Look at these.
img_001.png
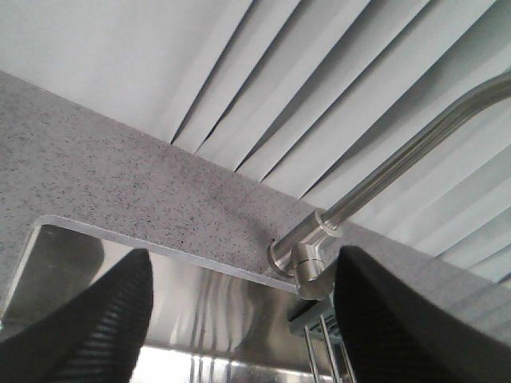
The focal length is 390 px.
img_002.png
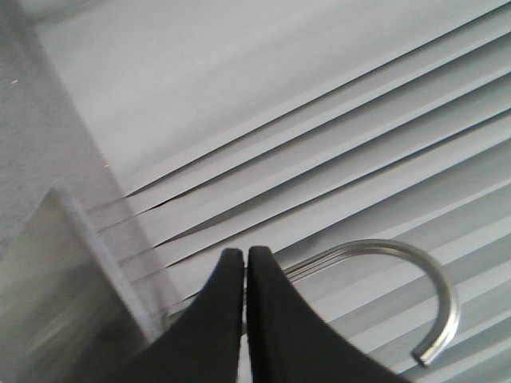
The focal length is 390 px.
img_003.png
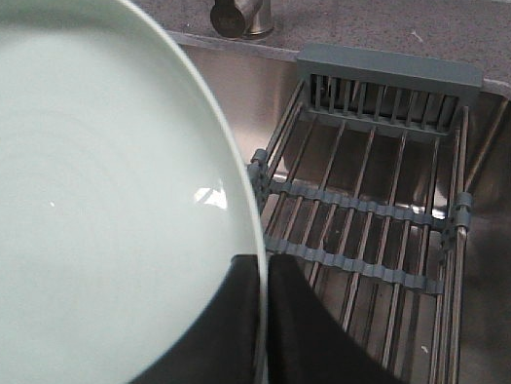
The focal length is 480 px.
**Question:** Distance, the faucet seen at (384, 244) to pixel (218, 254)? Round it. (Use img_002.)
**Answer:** 30 cm

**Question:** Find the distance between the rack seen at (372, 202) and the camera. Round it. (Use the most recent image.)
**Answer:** 47 cm

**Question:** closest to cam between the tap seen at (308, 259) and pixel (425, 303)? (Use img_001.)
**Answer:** pixel (425, 303)

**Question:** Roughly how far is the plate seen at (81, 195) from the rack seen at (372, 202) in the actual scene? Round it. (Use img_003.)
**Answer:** 36 cm

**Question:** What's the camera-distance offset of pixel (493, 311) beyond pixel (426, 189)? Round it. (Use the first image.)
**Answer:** 14 cm

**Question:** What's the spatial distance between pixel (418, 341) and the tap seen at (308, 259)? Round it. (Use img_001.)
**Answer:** 40 cm

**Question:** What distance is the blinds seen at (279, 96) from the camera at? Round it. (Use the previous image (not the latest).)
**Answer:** 66 cm

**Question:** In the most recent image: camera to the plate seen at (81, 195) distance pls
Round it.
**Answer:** 16 cm

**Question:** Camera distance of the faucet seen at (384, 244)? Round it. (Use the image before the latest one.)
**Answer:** 58 cm

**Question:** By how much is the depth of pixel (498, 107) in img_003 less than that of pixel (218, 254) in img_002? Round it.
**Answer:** 25 cm

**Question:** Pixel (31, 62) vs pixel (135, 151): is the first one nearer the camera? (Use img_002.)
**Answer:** yes

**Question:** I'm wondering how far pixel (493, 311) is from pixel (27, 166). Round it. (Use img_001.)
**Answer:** 88 cm

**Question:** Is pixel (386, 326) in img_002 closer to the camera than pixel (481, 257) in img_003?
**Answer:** no

